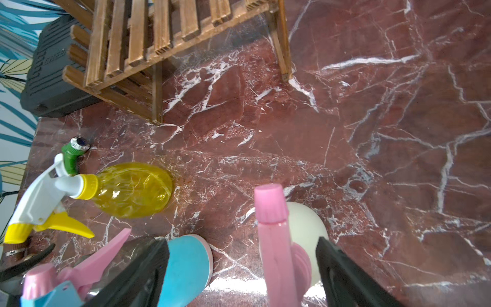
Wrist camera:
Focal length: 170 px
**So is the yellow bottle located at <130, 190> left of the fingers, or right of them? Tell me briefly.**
I'm going with left.

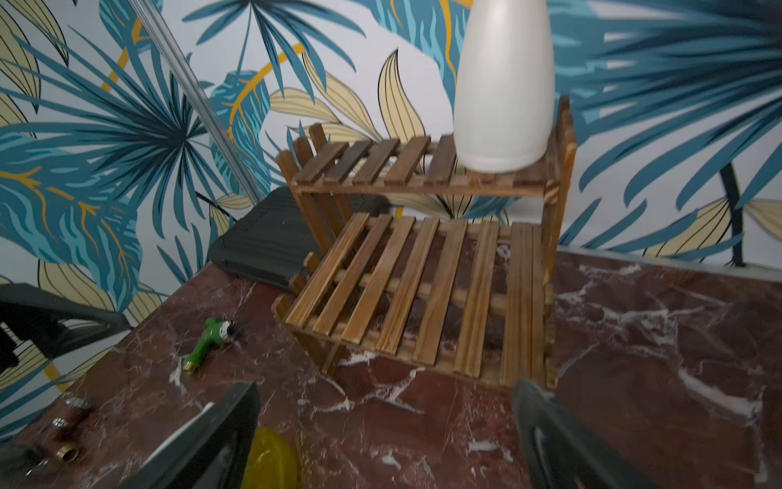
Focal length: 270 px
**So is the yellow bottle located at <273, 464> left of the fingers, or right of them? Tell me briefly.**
I'm going with left.

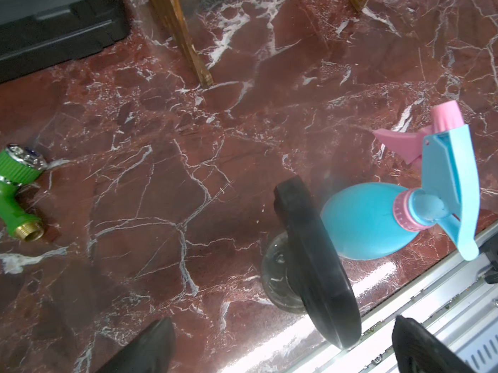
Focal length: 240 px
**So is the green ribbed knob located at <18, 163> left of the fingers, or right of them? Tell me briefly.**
I'm going with left.

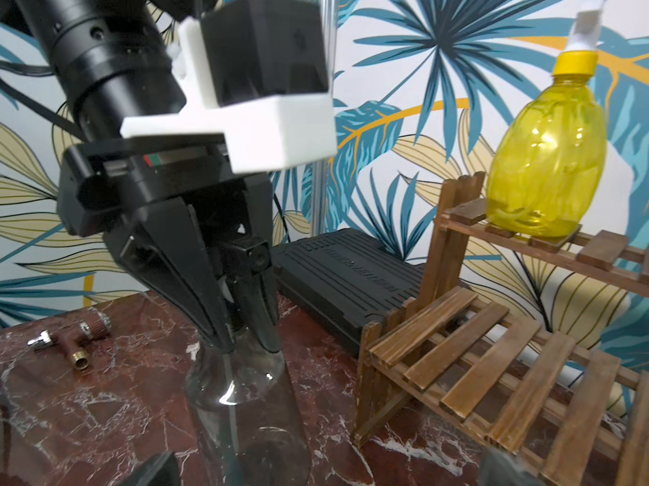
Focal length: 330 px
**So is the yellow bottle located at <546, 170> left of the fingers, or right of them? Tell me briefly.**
I'm going with right.

